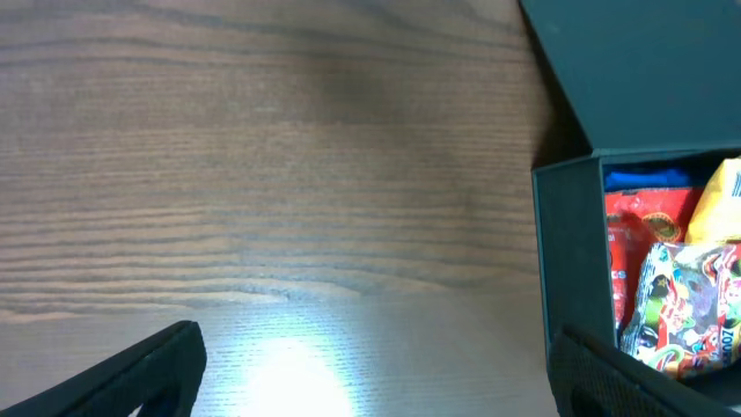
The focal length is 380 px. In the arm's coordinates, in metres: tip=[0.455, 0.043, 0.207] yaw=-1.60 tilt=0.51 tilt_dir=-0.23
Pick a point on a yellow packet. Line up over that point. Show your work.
Yellow packet: pixel (713, 227)
Going straight down, the gripper lands at: (342, 262)
Offset right in the image ≈ 0.270 m
Offset up in the image ≈ 0.031 m
Image right, in the arm's axes = (cos(yaw), sin(yaw)) = (cos(-1.60), sin(-1.60)) = (-0.029, -1.000)
Image up, in the arm's axes = (-sin(yaw), cos(yaw)) = (1.000, -0.029)
Move = offset right * image right + offset up * image up = 0.270 * (-0.029, -1.000) + 0.031 * (1.000, -0.029) = (0.023, -0.271) m
Goal = tip + move = (0.455, 0.043) + (0.023, -0.271) = (0.478, -0.228) m
Length of the move = sqrt(0.023^2 + (-0.271)^2) = 0.272 m
Lined up before the move (within 0.02 m)? 0.272 >= 0.02, so no
